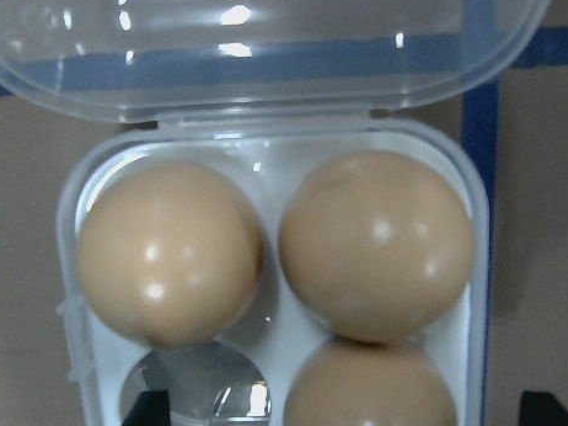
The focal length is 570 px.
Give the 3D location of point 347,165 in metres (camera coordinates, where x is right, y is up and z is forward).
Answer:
(0.013, 0.010, 0.120)

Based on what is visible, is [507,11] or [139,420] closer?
[139,420]

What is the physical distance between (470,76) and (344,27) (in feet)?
0.124

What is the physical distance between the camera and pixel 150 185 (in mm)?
120

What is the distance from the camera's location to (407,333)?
118 millimetres

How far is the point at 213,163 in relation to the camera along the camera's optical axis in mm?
139

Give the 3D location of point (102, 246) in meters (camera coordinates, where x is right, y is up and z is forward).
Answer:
(-0.037, -0.007, 0.116)

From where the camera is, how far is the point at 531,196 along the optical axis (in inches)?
6.60

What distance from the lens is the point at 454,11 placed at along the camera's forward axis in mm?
156

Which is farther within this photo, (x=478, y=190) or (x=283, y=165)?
(x=478, y=190)

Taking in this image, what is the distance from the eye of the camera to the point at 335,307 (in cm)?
11.7

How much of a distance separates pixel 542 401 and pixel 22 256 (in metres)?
0.150

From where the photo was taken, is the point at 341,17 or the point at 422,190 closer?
the point at 422,190

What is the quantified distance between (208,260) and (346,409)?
4.5 centimetres

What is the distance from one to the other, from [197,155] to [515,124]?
91 millimetres

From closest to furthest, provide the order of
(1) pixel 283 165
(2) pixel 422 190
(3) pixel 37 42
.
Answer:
(2) pixel 422 190
(1) pixel 283 165
(3) pixel 37 42

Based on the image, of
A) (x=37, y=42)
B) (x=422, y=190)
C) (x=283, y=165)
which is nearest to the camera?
(x=422, y=190)

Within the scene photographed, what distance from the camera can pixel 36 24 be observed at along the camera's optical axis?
159mm

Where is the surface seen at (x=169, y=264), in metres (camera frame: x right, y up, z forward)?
(-0.023, -0.010, 0.113)

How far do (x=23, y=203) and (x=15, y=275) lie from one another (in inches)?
0.92

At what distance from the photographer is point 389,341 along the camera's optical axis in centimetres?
12.2

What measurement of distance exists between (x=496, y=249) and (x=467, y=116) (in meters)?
0.041

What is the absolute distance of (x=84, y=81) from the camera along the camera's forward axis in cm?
16.2
